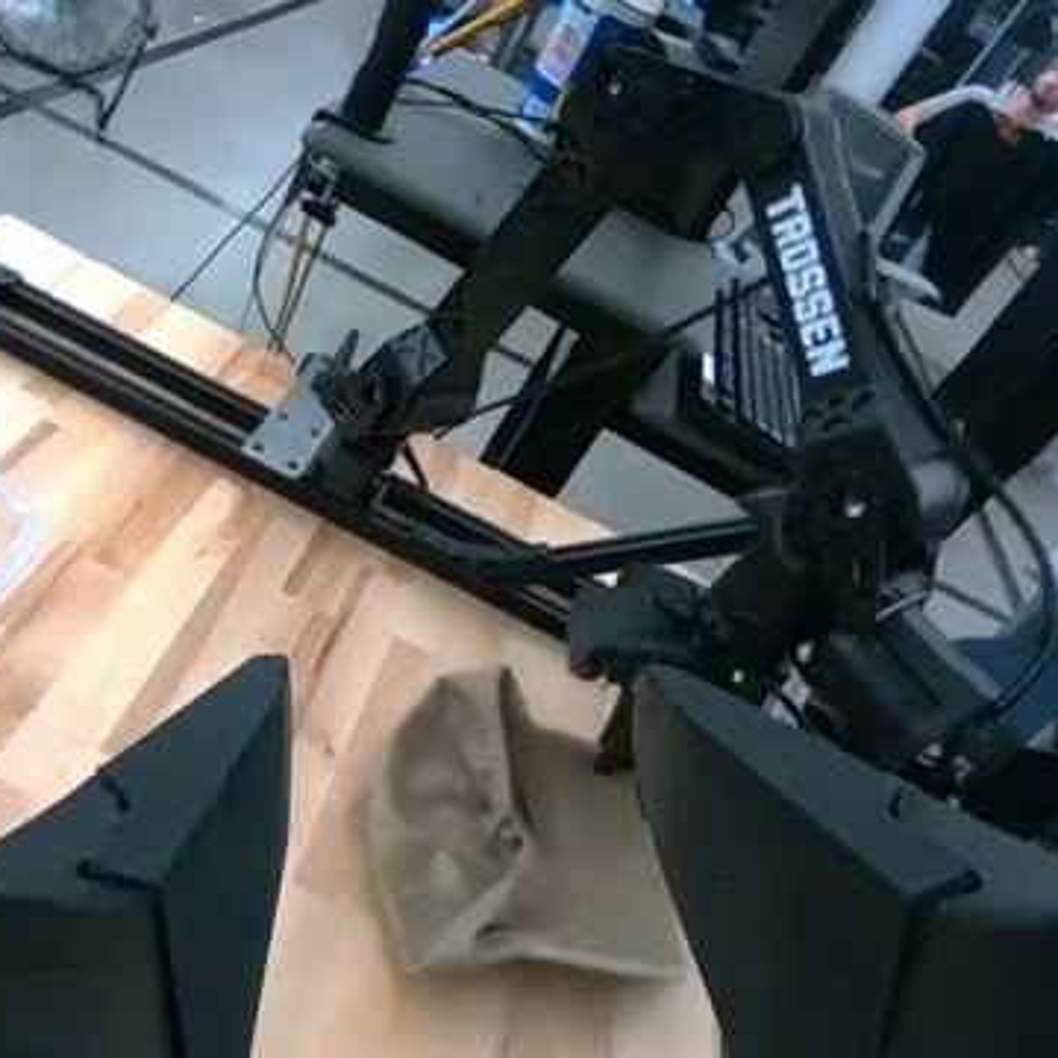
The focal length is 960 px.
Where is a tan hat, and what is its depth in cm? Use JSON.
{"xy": [509, 833], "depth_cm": 59.9}
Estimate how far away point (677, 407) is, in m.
1.044
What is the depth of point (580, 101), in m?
0.516
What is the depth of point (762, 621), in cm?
50.1
